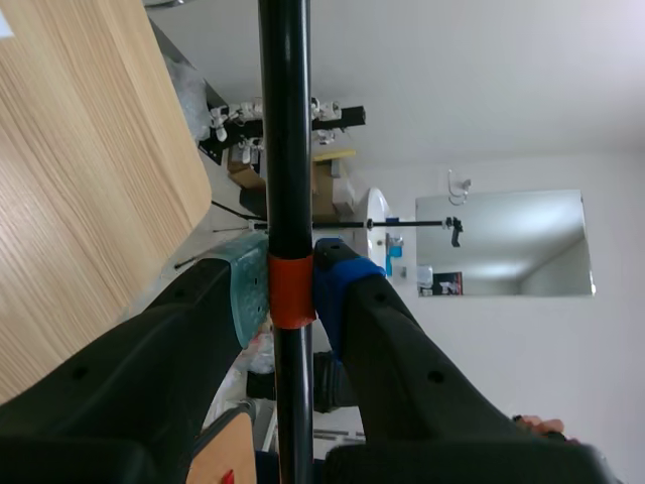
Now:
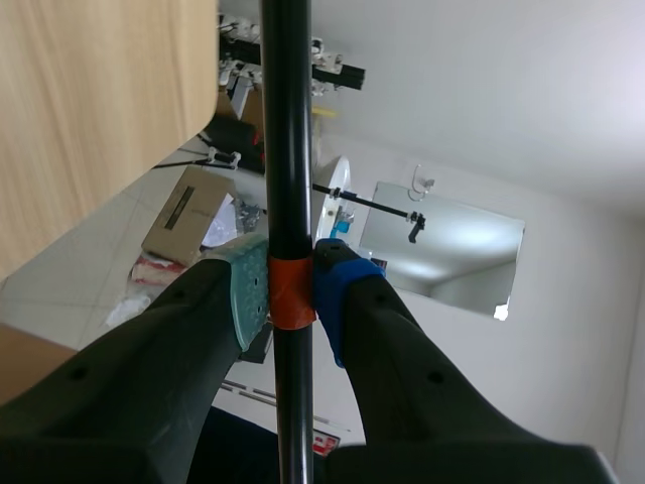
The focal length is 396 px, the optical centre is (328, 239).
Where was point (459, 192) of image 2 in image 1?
[499, 182]
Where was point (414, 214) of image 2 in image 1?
[448, 219]
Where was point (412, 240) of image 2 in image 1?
[456, 244]
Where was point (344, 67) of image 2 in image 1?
[343, 110]
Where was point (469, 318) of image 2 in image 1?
[553, 304]
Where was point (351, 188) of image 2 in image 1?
[392, 213]
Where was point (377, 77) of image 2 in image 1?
[378, 107]
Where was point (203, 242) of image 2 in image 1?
hidden
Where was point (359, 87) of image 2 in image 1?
[363, 122]
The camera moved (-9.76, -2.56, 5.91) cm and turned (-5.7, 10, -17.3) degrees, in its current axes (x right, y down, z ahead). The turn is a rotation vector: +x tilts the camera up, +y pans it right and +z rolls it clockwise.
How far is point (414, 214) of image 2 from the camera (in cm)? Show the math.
In image 1: (448, 219)
Lens distortion: small
Without the rotation = (448, 219) rotated by (5.7, -10, 17.3) degrees = (383, 207)
Disparity in x = 383 - 414 = -31 px
Pixels from centre = 383 - 328 = 55 px
Depth = (focal length · move right - pixels from centre · move ahead) / disparity = (396 · (-9.76) - 55 · 5.91) / (-31) = (-3864.96 - 325.05) / (-31) = -4190.01 / (-31) = 135.2 cm
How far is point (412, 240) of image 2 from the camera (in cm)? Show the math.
In image 1: (456, 244)
Lens distortion: small
Without the rotation = (456, 244) rotated by (5.7, -10, 17.3) degrees = (383, 232)
Disparity in x = 383 - 412 = -29 px
Pixels from centre = 383 - 328 = 55 px
Depth = (focal length · move right - pixels from centre · move ahead) / disparity = (396 · (-9.76) - 55 · 5.91) / (-29) = (-3864.96 - 325.05) / (-29) = -4190.01 / (-29) = 144.5 cm
